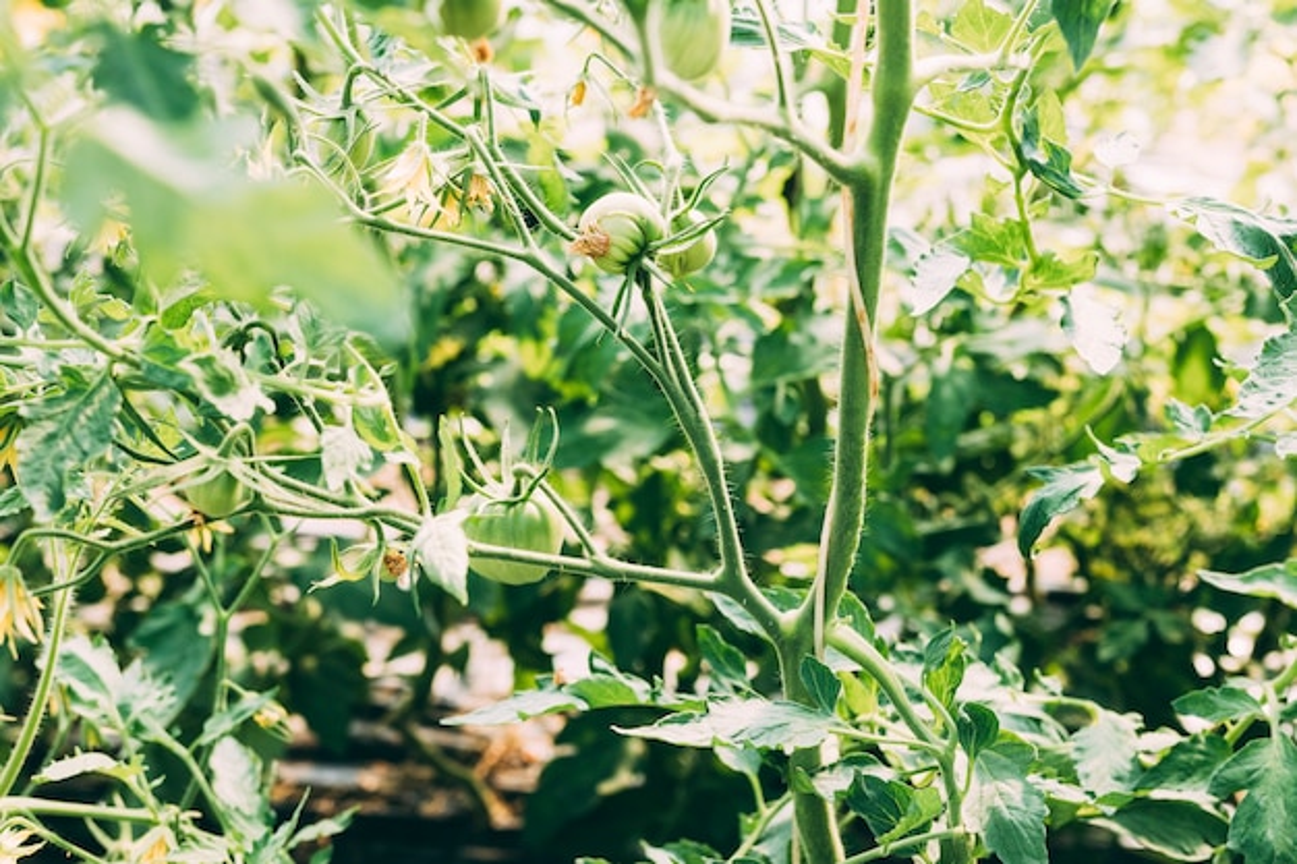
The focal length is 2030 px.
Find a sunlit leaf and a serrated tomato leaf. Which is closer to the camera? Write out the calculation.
Sunlit leaf: pixel (226, 220), depth ≈ 42.2 cm
Serrated tomato leaf: pixel (742, 726), depth ≈ 69.4 cm
Compare the depths: 42.2 < 69.4
Closer: sunlit leaf
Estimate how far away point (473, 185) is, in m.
0.744
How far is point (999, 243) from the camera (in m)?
0.752
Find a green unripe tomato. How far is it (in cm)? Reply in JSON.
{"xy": [514, 535], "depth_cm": 69.7}
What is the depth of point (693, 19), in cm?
58.6
